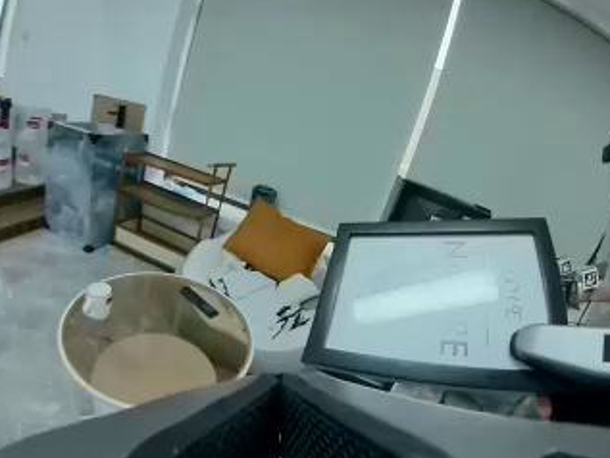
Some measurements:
Question: Give your best guess for how wide the orange cushion is. I need it in centimeters.
Answer: ~50 cm

